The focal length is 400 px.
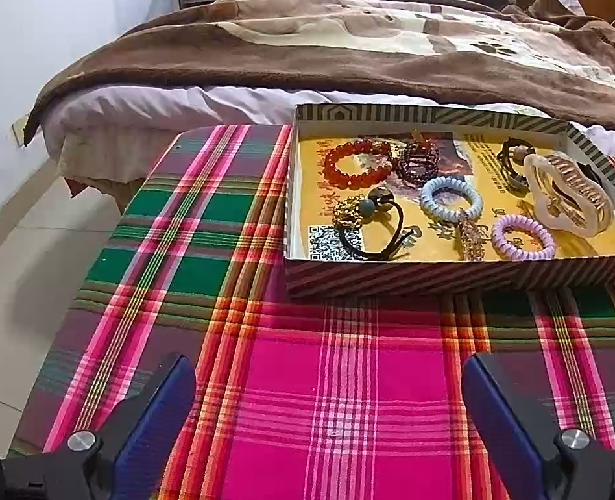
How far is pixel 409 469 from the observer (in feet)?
0.552

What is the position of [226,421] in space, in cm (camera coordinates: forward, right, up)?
(19.0, -4.2, -8.8)

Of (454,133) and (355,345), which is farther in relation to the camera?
(454,133)

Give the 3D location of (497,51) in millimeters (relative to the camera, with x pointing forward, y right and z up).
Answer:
(924, 523, 557)

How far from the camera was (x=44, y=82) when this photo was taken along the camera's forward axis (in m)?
1.192

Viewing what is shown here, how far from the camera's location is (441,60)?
0.755 meters

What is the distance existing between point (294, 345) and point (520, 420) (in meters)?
0.160

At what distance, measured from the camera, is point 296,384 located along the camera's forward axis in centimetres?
20.6

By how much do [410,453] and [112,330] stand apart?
0.626 feet

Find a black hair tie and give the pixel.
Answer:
(375,236)

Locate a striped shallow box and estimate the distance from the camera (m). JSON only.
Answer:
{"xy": [466, 275], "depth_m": 0.230}

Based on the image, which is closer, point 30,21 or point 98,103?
point 98,103

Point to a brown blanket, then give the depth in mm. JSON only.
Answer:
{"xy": [368, 54], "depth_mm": 773}

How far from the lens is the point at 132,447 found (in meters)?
0.073

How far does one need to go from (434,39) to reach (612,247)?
0.861 m

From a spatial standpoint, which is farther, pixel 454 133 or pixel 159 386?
pixel 454 133

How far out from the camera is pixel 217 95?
60.0cm

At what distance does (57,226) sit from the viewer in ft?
3.698

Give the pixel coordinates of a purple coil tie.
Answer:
(522, 236)

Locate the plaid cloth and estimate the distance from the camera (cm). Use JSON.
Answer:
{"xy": [336, 412], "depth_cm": 19.3}

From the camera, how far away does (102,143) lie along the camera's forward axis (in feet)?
2.039

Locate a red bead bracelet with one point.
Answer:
(359,165)

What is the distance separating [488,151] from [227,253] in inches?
11.30
